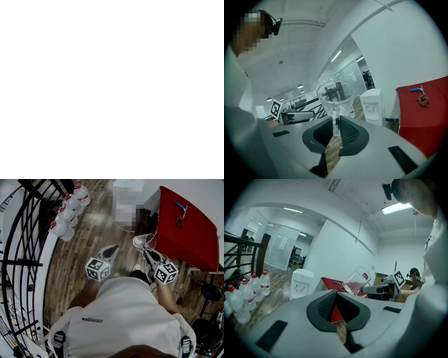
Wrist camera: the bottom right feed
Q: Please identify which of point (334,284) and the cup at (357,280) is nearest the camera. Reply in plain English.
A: Measured from the camera, the closer of point (334,284) and the cup at (357,280) is the cup at (357,280).
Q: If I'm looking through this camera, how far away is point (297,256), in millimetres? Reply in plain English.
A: Point (297,256) is at a depth of 4508 mm.
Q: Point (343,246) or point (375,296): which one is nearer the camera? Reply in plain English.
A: Comparing how far point (343,246) and point (375,296) are from the camera, the nearer is point (375,296).
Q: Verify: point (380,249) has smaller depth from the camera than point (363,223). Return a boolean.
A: False
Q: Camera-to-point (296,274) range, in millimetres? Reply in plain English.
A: The depth at point (296,274) is 605 mm.
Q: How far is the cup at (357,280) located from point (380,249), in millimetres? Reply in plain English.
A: The direct distance between the cup at (357,280) and point (380,249) works out to 2818 mm.
